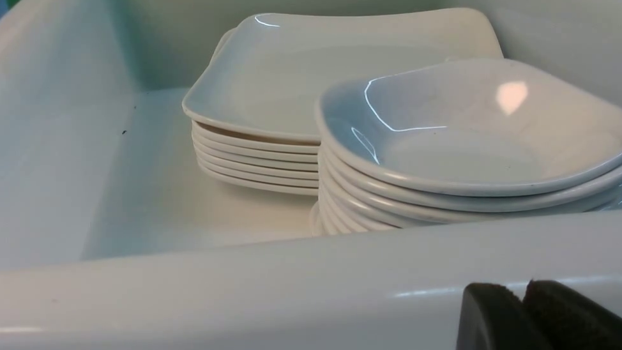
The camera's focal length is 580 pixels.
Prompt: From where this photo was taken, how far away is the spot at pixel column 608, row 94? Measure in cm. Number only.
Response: 36.7

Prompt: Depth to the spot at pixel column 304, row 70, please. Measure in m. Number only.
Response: 0.493

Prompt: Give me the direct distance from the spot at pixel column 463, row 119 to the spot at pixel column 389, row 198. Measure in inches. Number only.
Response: 4.0

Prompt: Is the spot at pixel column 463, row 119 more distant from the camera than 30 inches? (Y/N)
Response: N

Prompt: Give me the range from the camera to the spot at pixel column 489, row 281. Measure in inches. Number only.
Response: 5.4

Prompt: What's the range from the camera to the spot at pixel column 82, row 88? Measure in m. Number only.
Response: 0.440

